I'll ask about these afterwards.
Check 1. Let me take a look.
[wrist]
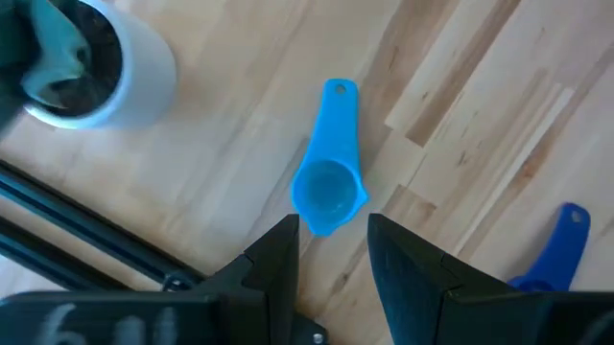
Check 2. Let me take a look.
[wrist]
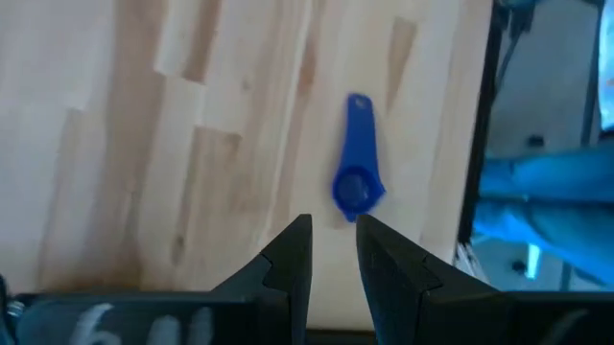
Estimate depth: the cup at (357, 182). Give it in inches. 12.8 in
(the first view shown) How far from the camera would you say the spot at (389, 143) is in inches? 11.4 in
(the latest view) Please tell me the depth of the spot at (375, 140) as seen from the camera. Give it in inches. 12.7 in
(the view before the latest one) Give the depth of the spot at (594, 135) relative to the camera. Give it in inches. 11.2 in
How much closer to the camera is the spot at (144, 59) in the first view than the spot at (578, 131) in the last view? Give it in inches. 52.6 in
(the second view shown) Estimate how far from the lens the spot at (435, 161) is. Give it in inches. 14.5 in
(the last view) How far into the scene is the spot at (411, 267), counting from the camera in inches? 2.7 in
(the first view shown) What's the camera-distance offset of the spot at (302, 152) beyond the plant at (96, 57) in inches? 2.9 in
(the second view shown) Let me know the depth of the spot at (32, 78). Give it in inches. 9.9 in
